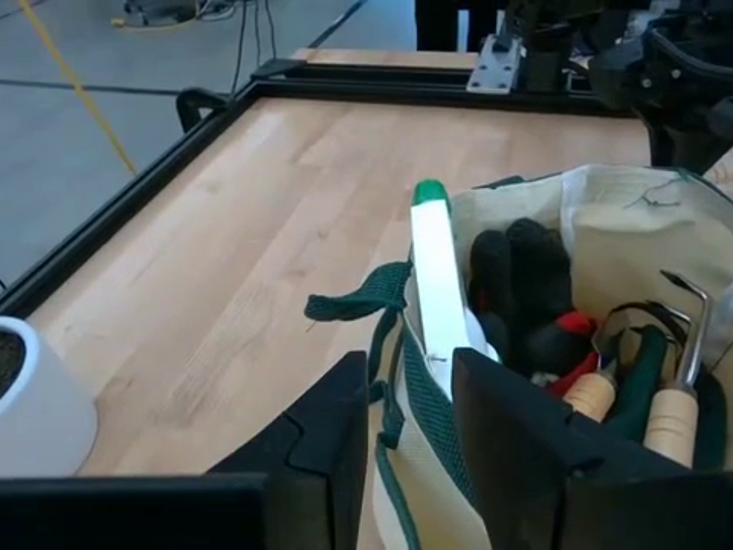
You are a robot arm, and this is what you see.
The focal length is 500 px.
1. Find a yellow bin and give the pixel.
This image doesn't seem to have a yellow bin in it.
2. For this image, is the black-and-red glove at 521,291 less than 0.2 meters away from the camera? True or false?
False
